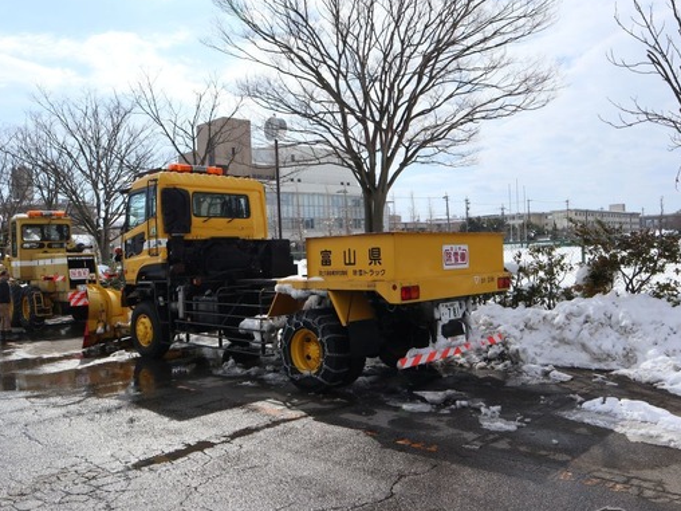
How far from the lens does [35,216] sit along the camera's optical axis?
16.4m

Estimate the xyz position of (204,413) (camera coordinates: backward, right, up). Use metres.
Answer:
(-6.33, -1.50, -1.74)

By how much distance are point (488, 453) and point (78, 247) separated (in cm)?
1491

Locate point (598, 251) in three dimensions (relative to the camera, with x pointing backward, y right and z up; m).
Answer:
(-10.00, 4.47, 0.07)

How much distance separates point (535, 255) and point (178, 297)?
21.0 feet

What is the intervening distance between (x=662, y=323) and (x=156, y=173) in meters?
7.92

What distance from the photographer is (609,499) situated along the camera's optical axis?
3.85 metres

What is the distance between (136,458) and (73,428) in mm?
1375

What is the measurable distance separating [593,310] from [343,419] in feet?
15.1

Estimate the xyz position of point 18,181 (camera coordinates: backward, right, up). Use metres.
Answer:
(-26.47, -14.74, 3.36)

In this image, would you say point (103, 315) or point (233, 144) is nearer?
point (103, 315)

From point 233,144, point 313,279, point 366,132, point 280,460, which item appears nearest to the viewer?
point 280,460

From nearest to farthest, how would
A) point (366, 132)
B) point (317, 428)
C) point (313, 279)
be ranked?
point (317, 428), point (313, 279), point (366, 132)

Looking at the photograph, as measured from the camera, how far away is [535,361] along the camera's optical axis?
7.89 meters

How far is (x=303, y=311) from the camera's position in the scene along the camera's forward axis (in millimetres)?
7184

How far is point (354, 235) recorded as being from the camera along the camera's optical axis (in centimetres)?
642

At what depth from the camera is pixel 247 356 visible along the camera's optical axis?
9.56 metres

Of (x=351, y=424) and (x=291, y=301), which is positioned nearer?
(x=351, y=424)

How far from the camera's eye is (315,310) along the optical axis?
23.1ft

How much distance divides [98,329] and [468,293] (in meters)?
7.58

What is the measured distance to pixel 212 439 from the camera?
5.42 meters

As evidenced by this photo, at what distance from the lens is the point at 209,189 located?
9747mm
